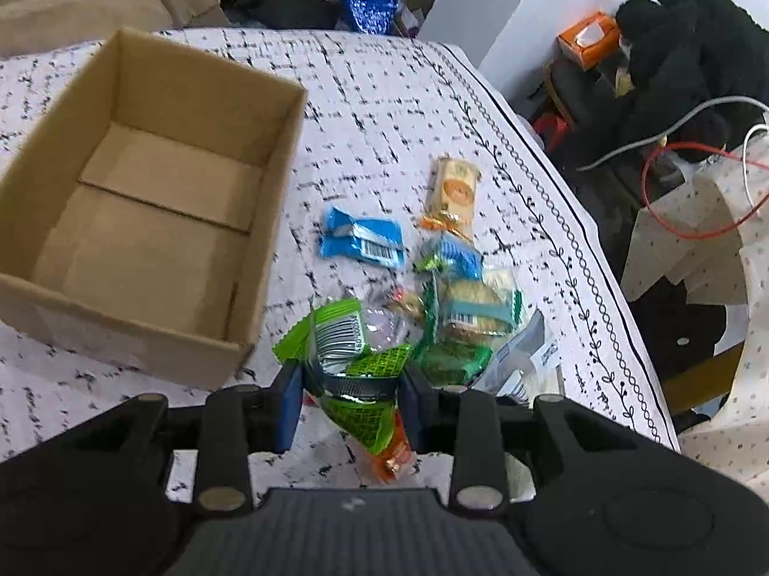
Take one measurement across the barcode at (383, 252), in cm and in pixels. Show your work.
Physical size ≈ 2.9 cm
Edge pixels: (361, 246), (397, 257)
Size in pixels = sqrt((397 - 361)^2 + (257 - 246)^2) = 38 px
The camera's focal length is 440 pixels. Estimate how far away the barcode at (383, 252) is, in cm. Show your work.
Depth = focal length * physical size / size in pixels = 440 * 2.9 / 38 = 33.6 cm
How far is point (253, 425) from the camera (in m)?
0.093
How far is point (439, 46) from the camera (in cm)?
54.7
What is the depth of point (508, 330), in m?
0.292
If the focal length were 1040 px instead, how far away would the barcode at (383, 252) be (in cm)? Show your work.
Depth = focal length * physical size / size in pixels = 1040 * 2.9 / 38 = 79.4 cm
